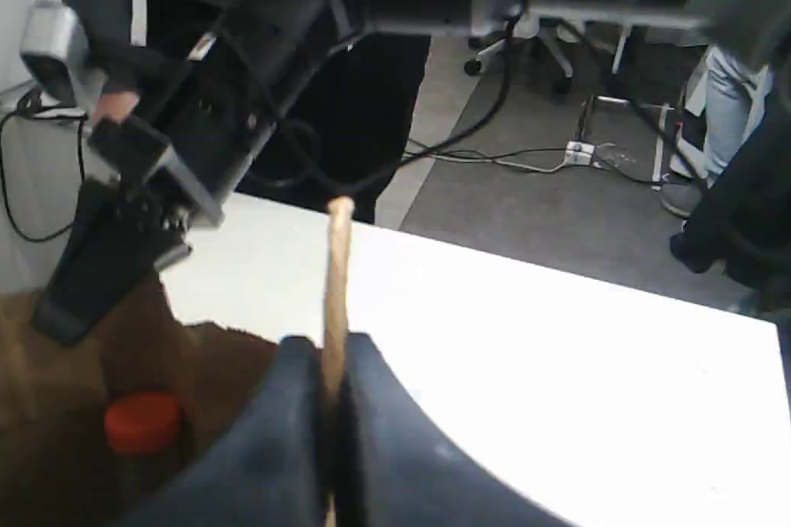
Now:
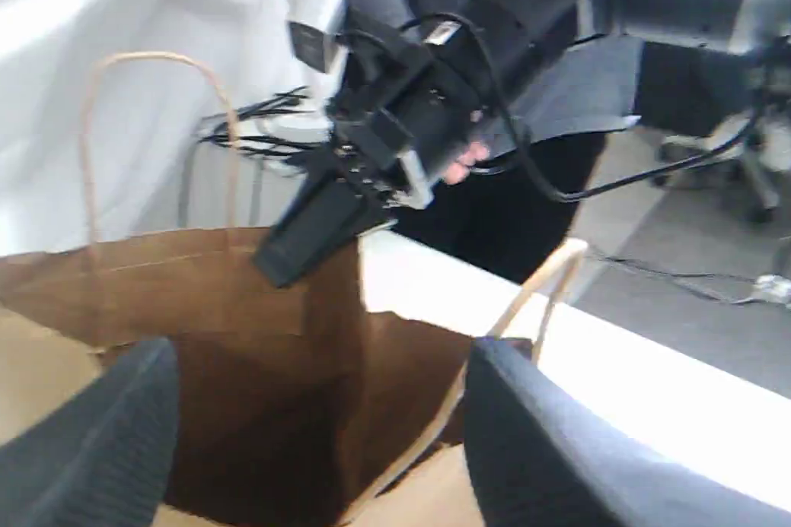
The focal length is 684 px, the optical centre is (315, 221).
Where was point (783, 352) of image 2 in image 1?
[594, 208]
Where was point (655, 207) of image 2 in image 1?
[472, 96]
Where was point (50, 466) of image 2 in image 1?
on the gripper
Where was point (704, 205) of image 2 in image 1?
[513, 85]
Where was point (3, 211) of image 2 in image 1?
out of view
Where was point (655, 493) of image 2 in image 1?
on the gripper
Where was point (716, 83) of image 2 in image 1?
out of view
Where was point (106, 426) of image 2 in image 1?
on the gripper
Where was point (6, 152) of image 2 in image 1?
out of view
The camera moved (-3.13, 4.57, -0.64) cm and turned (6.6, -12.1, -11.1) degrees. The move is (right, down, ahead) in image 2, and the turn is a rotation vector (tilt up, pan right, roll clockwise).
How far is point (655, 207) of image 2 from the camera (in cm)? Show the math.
Match in image 1: (472, 96)
Lens distortion: small
Corrected for the turn = (472, 96) rotated by (-6.6, 12.1, 11.1) degrees = (646, 218)
Parallax in y = 218 - 207 = 11 px
Pixels from centre = 218 - 221 = -3 px
Depth = (focal length * move down - pixels from centre * move ahead) / parallax = (684 * 4.57 - (-3) * (-0.64)) / 11 = (3125.88 - 1.92) / 11 = 3123.96 / 11 = 284.0 cm
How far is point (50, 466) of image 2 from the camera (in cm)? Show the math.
Match in image 1: it moves with the camera, so can't triangulate
Estimated depth ~ 7.5 cm
